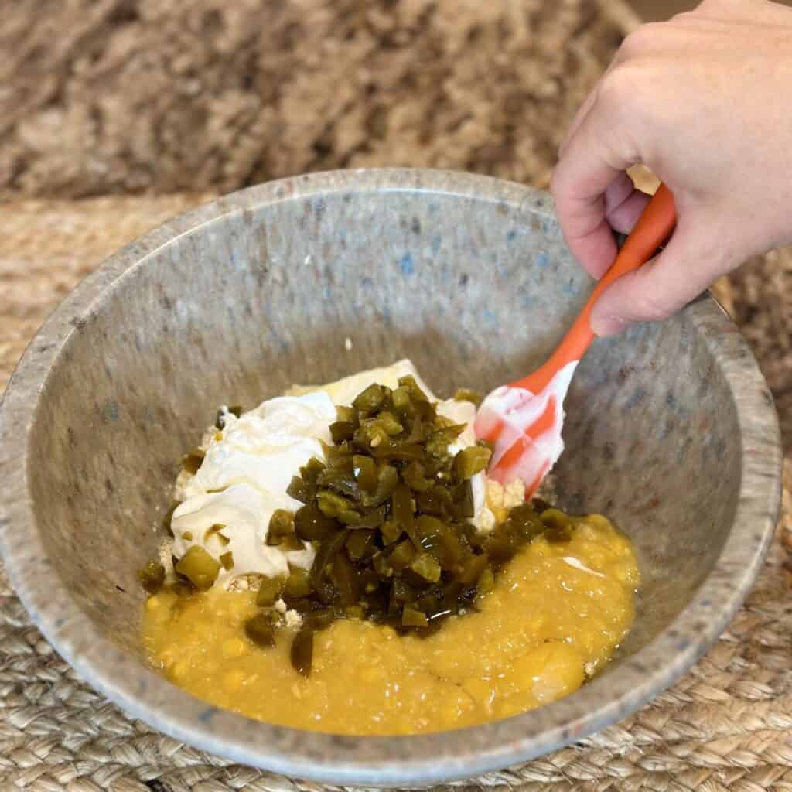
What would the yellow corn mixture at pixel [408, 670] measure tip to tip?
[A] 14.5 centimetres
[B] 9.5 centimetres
A
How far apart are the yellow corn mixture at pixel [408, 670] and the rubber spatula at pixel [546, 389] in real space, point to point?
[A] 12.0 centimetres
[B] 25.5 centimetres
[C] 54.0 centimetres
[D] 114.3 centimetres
A
